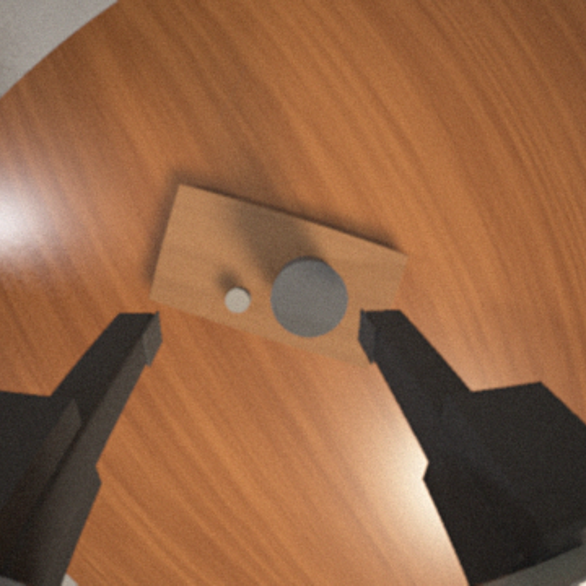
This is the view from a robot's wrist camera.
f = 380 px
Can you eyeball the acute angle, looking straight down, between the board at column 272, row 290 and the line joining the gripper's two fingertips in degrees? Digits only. 18
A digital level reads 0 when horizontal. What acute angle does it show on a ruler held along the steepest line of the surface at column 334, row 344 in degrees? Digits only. 0
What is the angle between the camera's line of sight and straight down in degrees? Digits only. 9
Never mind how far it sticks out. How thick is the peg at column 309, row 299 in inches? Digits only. 1
